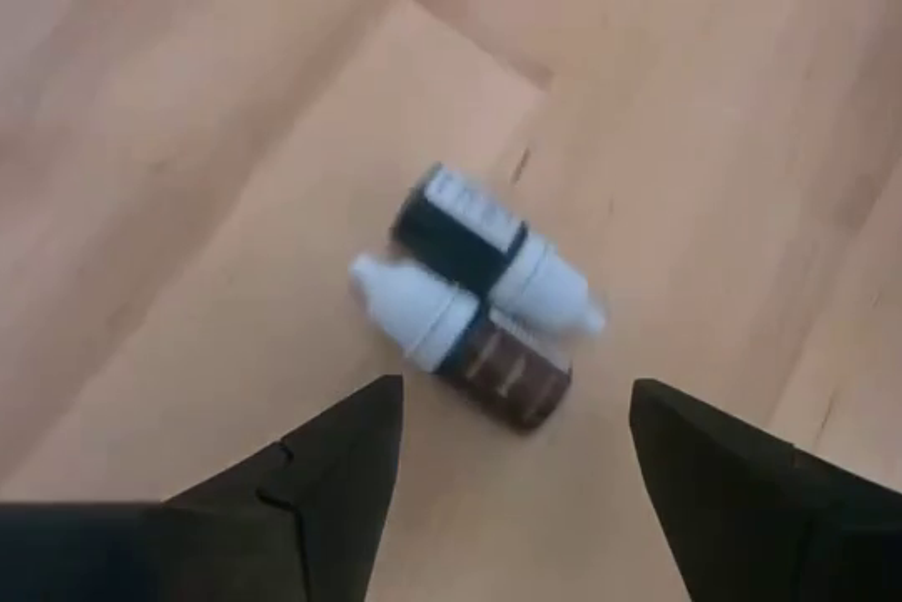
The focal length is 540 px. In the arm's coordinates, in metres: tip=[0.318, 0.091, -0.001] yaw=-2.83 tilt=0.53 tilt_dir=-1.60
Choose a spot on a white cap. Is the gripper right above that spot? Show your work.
White cap: pixel (420, 308)
Spot straight below the gripper: (529, 396)
Offset right in the image ≈ -0.023 m
Offset up in the image ≈ 0.017 m
Image right, in the arm's axes = (cos(yaw), sin(yaw)) = (cos(-2.83), sin(-2.83)) = (-0.952, -0.307)
Image up, in the arm's axes = (-sin(yaw), cos(yaw)) = (0.307, -0.952)
Move = offset right × image right + offset up × image up = -0.023 × (-0.952, -0.307) + 0.017 × (0.307, -0.952) = (0.027, -0.009) m
New position = tip + move = (0.318, 0.091) + (0.027, -0.009) = (0.345, 0.082) m
Distance to move = √(0.027² + (-0.009)²) = 0.028 m
Lined up (within 0.02 m)? 0.028 ≥ 0.02, so no
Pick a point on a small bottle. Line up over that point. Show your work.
Small bottle: pixel (465, 343)
Spot straight below the gripper: (529, 396)
Offset right in the image ≈ -0.014 m
Offset up in the image ≈ 0.010 m
Image right, in the arm's axes = (cos(yaw), sin(yaw)) = (cos(-2.83), sin(-2.83)) = (-0.952, -0.307)
Image up, in the arm's axes = (-sin(yaw), cos(yaw)) = (0.307, -0.952)
Move = offset right × image right + offset up × image up = -0.014 × (-0.952, -0.307) + 0.010 × (0.307, -0.952) = (0.016, -0.005) m
New position = tip + move = (0.318, 0.091) + (0.016, -0.005) = (0.334, 0.086) m
Distance to move = √(0.016² + (-0.005)²) = 0.017 m
Lined up before the move (within 0.02 m)? 0.017 < 0.02, so yes
